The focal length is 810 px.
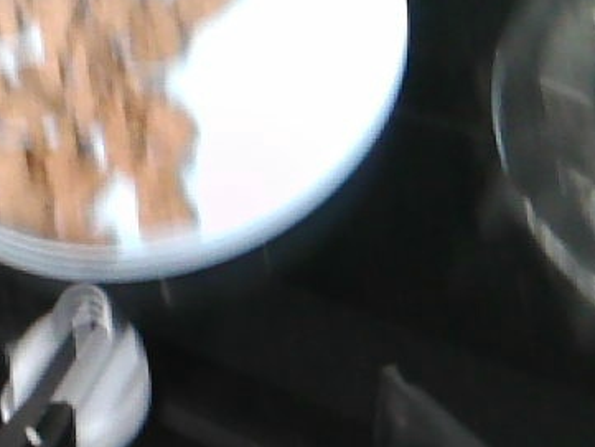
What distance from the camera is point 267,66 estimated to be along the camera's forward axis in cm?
29.7

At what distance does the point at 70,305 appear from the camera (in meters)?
0.231

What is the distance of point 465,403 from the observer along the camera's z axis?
25.0 centimetres

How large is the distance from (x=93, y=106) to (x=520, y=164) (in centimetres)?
14.8

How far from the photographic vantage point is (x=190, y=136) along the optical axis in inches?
11.15

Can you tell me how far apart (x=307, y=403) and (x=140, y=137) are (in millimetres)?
109

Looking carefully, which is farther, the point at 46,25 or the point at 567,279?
the point at 46,25

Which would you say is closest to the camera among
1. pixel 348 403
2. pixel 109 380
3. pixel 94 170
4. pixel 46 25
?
pixel 109 380

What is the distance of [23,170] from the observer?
10.86 inches

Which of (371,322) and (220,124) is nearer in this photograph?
(371,322)

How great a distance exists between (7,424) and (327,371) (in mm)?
163

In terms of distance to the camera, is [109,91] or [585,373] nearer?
[585,373]

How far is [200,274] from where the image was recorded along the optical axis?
0.268 m

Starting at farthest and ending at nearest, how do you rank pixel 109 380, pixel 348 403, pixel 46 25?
1. pixel 46 25
2. pixel 348 403
3. pixel 109 380

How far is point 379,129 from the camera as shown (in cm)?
28.7

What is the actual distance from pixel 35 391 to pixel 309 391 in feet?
0.273

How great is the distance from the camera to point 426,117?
11.33 inches

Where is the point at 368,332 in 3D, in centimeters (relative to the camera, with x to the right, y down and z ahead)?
(2.2, 3.4, 25.9)

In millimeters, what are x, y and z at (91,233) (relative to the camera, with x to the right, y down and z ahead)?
(-69, 3, 267)

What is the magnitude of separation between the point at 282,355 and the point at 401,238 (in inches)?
2.16

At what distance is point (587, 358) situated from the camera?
0.254m

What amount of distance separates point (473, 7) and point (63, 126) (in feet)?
0.505

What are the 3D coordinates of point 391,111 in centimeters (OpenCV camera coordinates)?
(3.2, -3.9, 28.9)
